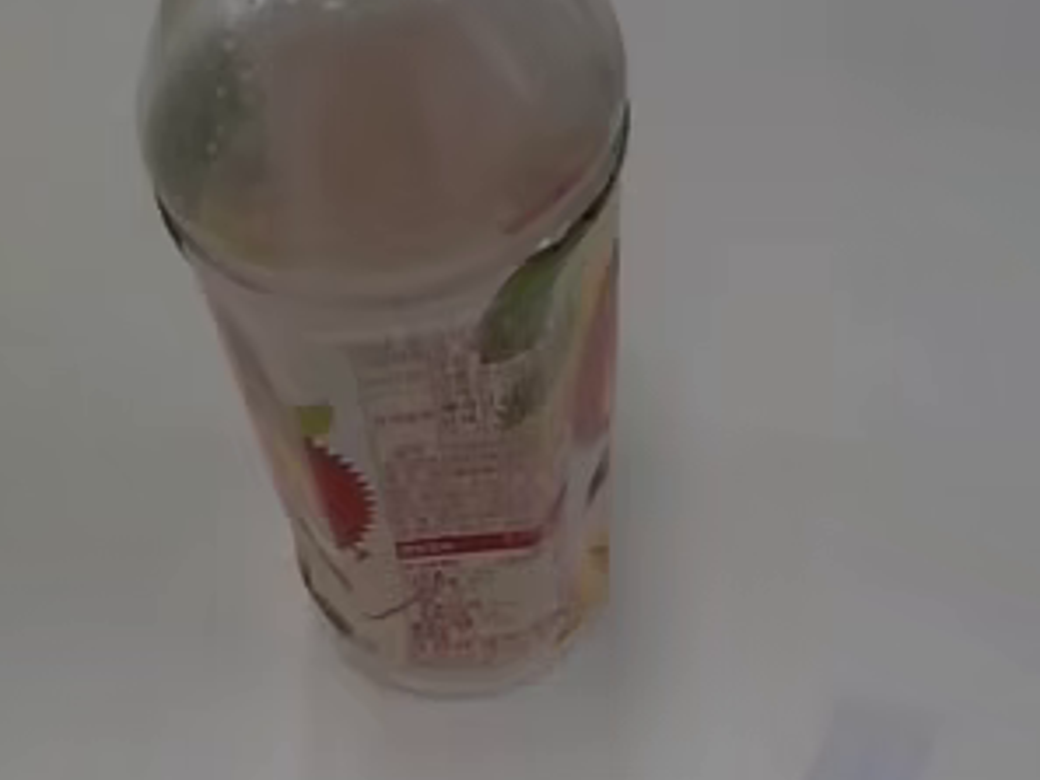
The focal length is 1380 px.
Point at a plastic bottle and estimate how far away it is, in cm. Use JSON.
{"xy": [390, 134], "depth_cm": 16.8}
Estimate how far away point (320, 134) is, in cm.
16.8
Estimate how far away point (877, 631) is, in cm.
29.9
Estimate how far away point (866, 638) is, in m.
0.298
